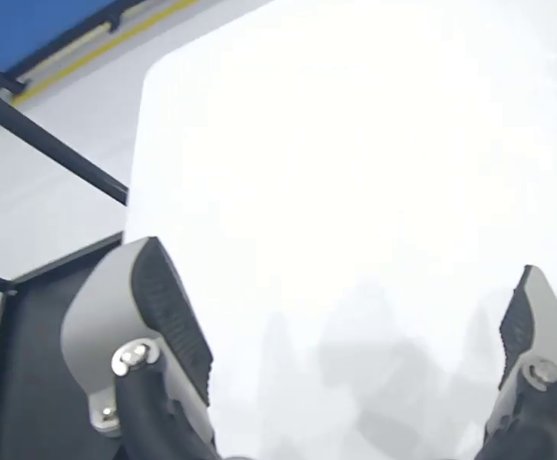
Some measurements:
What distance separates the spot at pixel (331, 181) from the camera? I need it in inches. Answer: 9.8 inches.
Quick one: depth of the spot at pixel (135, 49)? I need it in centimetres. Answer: Approximately 197.7 centimetres.
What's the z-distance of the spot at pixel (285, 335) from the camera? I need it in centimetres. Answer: Around 21.3 centimetres.
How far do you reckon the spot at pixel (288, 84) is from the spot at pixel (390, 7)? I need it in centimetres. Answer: The distance is about 10.8 centimetres.
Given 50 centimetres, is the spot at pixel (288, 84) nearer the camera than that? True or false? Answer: True.
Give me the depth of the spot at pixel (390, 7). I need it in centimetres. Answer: Depth: 30.4 centimetres.
